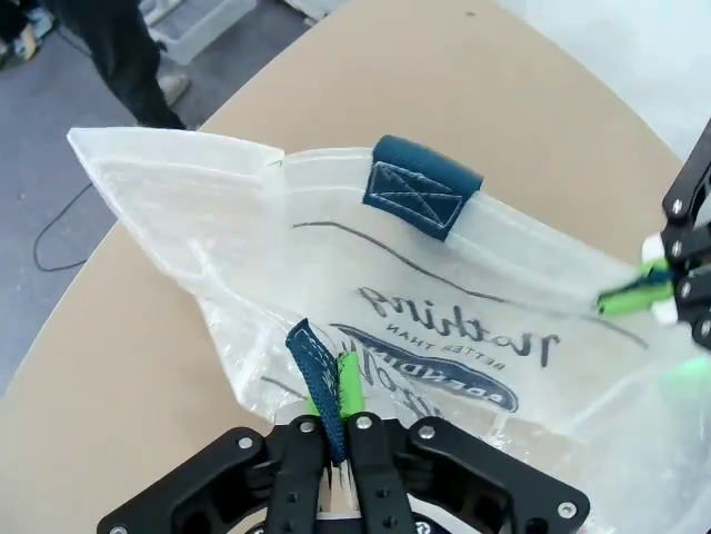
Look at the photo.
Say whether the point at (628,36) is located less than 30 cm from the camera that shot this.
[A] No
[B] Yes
A

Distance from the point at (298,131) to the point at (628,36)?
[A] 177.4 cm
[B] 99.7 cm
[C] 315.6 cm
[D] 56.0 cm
B

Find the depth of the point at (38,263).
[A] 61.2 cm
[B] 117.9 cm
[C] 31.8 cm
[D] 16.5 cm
B

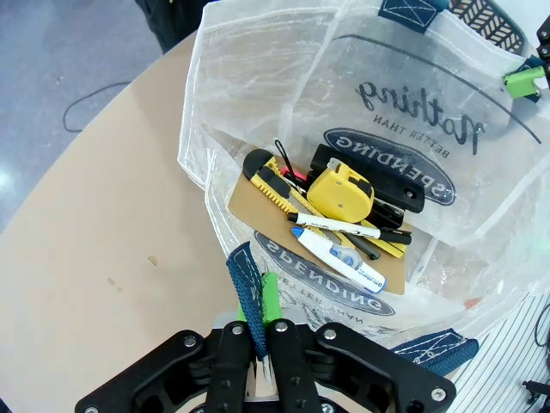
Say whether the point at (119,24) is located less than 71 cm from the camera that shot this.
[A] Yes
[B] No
B

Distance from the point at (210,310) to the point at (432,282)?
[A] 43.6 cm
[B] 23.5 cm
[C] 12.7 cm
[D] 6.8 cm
B

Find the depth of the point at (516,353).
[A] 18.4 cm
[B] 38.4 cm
B

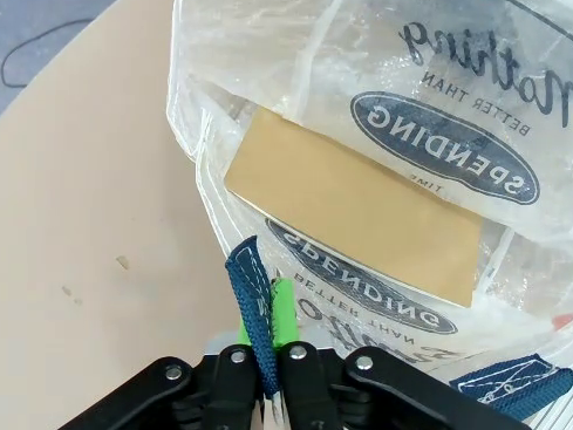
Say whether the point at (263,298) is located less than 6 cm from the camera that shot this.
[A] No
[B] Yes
A

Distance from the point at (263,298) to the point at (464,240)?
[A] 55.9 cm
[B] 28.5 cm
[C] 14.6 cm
C

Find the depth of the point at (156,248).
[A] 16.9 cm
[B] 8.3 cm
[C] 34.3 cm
C

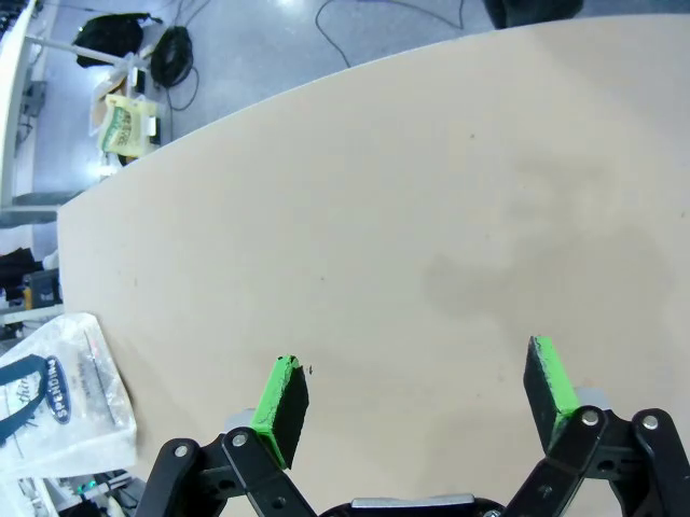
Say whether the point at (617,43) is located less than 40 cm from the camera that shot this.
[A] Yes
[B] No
A

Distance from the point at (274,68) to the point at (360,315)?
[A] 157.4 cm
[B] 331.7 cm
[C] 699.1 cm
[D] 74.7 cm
A

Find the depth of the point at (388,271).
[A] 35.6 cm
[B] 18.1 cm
A

